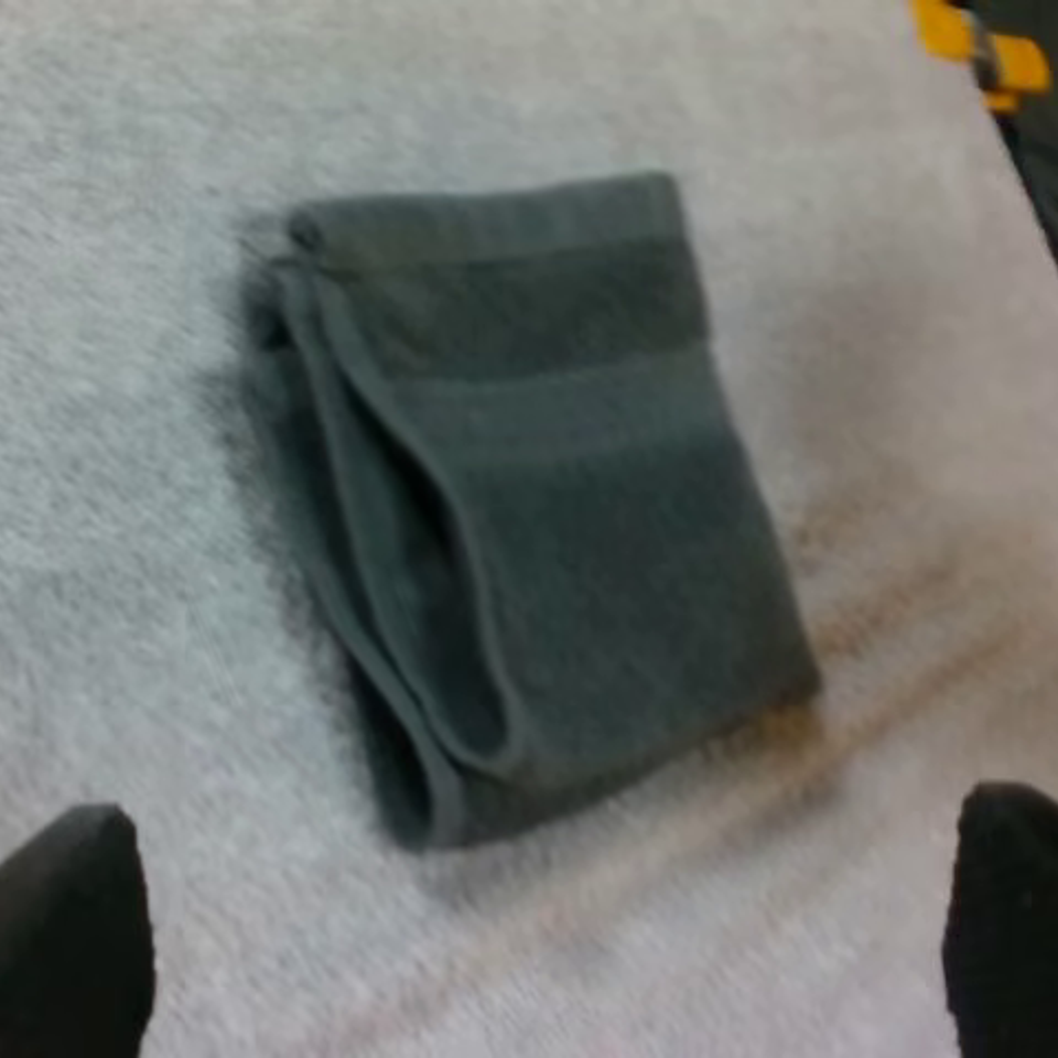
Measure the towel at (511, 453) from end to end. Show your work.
Real size ~ 16.3 cm
Opposite edges: (437, 197), (607, 786)
Size in pixels = sqrt((607 - 437)**2 + (786 - 197)**2) = 613 px
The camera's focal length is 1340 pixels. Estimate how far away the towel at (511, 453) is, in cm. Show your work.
Depth = focal length * real size / size in pixels = 1340 * 16.3 / 613 = 35.6 cm
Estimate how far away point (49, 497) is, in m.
0.291
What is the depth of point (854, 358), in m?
0.511
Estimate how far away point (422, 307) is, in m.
0.341
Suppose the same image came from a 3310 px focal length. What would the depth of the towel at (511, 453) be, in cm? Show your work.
Depth = focal length * real size / size in pixels = 3310 * 16.3 / 613 = 88.0 cm
